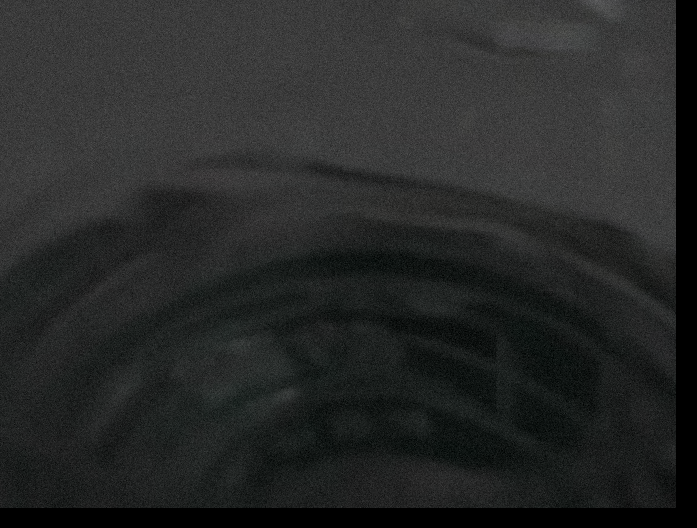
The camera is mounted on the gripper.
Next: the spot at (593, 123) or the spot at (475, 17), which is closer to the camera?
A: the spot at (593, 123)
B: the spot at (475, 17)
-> A
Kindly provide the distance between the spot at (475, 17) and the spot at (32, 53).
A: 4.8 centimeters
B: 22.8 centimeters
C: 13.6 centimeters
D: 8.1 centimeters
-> C
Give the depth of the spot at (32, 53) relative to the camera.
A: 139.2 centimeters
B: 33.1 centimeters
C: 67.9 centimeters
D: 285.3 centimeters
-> B
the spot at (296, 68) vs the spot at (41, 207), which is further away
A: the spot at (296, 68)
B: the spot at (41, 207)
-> A
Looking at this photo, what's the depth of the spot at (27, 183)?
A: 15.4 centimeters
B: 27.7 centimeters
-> B
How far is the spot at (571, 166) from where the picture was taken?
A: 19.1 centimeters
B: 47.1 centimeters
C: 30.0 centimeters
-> C
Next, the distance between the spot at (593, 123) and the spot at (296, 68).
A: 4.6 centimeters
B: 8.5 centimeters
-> B
